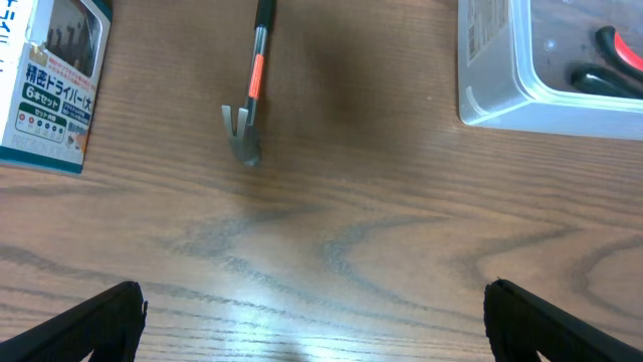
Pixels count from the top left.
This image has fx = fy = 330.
To line the hand up with the black rounded tool handle at pixel (621,56), how far left or right, and how far up or down? Measure in millimetres. Answer: Right by 261 millimetres; up by 46 millimetres
To line the hand up with the long orange-red sticker at pixel (257,71), how far left or right, and how far up or down? Measure in millimetres. Answer: Left by 48 millimetres; up by 39 millimetres
Estimate how much forward motion is left before the fingertips come level with the long orange-red sticker at pixel (257,71). Measure in millimetres. Answer: About 178 millimetres
How far ahead of your fingertips is the black rounded tool handle at pixel (621,56), counting only the way the gripper faces? Measure in millimetres. Answer: About 233 millimetres
